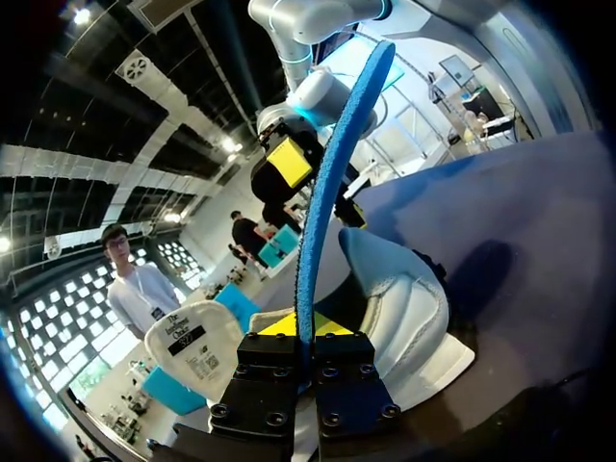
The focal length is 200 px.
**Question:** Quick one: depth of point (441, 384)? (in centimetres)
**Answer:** Roughly 8.5 cm.

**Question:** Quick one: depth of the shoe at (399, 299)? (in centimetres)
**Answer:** Roughly 9.3 cm.

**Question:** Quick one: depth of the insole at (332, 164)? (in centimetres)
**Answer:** Roughly 6.7 cm.

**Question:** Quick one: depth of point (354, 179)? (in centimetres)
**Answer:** Roughly 395.9 cm.

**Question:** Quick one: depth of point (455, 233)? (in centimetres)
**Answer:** Roughly 20.0 cm.

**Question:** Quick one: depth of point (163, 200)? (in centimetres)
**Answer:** Roughly 559.1 cm.

